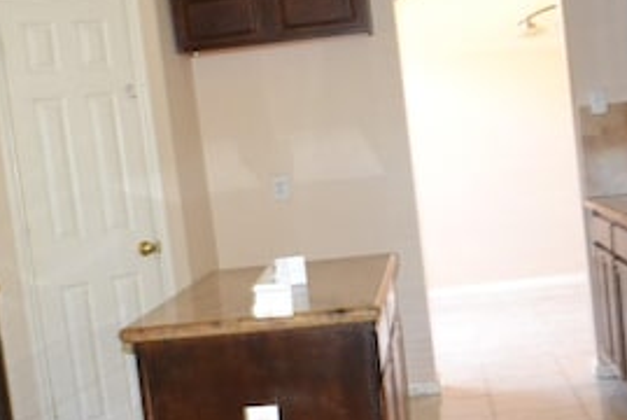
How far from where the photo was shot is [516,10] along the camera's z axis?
7.58 m

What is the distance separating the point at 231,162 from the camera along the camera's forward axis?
5.35 meters

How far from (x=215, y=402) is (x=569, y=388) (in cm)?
282

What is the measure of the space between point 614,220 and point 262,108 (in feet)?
6.12

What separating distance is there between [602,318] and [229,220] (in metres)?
1.93

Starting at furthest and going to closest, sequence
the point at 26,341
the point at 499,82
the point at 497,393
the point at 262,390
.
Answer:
1. the point at 499,82
2. the point at 497,393
3. the point at 26,341
4. the point at 262,390

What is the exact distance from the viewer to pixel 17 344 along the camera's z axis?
14.0 feet

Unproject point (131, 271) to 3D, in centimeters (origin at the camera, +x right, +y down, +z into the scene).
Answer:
(-79, 27, 459)

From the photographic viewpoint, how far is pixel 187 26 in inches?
199

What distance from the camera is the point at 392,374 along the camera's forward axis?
10.4ft

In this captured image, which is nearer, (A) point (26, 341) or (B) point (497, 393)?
(A) point (26, 341)

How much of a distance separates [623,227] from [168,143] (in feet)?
6.56

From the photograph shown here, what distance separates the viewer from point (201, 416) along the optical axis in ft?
8.85

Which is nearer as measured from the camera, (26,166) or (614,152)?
(26,166)

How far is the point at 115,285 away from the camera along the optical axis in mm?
4538

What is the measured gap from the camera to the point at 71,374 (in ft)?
14.5

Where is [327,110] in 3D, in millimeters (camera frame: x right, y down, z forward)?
(73, -497, 5296)

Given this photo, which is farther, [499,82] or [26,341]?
[499,82]

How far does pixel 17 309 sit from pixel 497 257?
15.0 ft

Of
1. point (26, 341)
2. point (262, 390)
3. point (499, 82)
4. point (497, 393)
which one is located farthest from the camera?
point (499, 82)

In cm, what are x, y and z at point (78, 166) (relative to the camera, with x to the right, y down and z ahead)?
(-99, -18, 445)

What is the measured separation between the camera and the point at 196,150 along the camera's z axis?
17.1ft

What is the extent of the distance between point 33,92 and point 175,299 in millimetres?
1604
